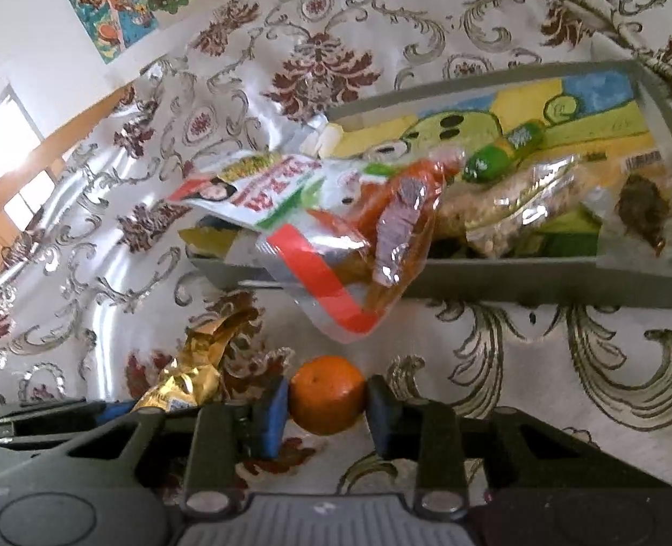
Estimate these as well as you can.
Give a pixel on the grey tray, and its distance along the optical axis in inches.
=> (563, 282), 5.8 inches
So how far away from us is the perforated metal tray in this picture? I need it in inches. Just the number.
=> can't see any perforated metal tray
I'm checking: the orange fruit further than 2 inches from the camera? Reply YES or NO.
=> YES
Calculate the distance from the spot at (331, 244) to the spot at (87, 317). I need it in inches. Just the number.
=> 8.7
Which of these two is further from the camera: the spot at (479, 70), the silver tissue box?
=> not found
